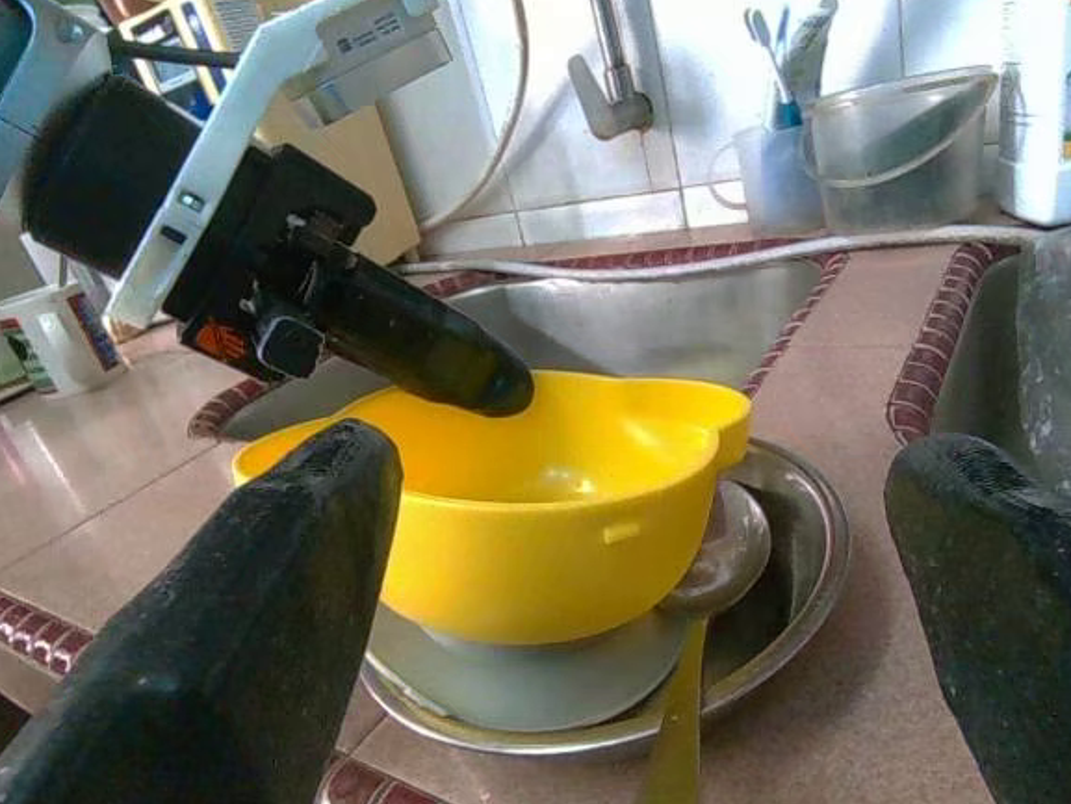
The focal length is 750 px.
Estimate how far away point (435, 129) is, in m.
0.750
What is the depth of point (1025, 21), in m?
0.411
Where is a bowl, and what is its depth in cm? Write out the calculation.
Position in the image: (893, 145)
Edge pixels: (808, 159), (981, 144)
Size in pixels = sqrt((981 - 808)^2 + (159 - 144)^2) = 174 px
True size ≈ 10.4 cm
Depth = focal length * true size / size in pixels = 750 * 10.4 / 174 = 44.8 cm
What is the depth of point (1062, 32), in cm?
39.1
